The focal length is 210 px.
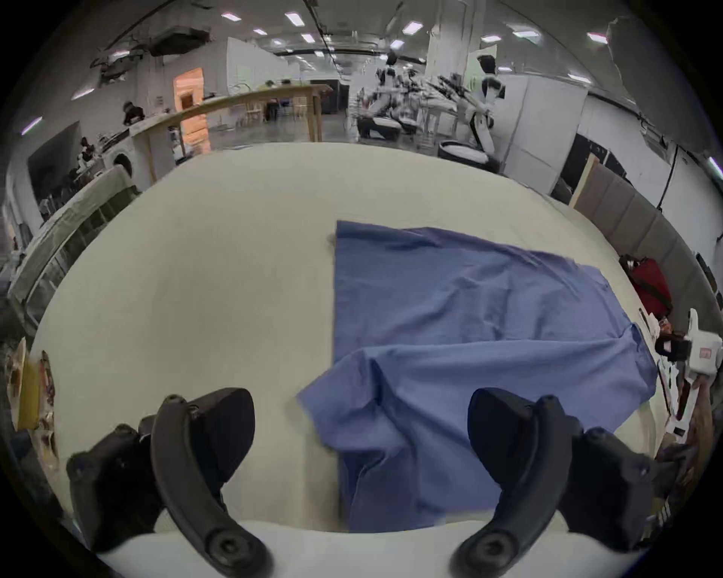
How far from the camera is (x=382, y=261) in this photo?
0.790 ft

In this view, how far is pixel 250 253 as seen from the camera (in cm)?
24.3

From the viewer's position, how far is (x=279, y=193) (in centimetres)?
36.1

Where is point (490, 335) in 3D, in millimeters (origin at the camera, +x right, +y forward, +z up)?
(126, 183, -45)

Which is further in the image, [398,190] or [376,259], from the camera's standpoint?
[398,190]

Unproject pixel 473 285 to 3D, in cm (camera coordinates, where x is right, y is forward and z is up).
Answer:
(12.7, 22.5, 0.5)

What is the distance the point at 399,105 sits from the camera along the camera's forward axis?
3.278 metres

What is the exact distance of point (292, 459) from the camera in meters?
0.112

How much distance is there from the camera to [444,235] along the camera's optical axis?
27.6 cm

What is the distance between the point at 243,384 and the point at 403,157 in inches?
29.78

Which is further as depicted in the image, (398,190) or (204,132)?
(204,132)

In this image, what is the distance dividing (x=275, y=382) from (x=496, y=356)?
17.3 centimetres

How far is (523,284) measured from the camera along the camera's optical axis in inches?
9.28

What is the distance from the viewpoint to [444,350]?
144 mm

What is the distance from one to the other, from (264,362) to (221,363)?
41mm

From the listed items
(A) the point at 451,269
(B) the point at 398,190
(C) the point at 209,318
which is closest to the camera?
(C) the point at 209,318

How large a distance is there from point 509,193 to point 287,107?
20.927 feet

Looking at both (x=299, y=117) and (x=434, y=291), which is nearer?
(x=434, y=291)

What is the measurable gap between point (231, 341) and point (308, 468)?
0.124 metres

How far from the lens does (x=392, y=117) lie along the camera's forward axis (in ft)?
10.687

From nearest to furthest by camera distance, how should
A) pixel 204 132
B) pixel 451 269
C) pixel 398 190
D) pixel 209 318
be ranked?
1. pixel 209 318
2. pixel 451 269
3. pixel 398 190
4. pixel 204 132

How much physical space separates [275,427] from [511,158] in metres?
3.657

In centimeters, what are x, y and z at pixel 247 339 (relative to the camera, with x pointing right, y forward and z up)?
(-10.1, 16.9, -4.5)
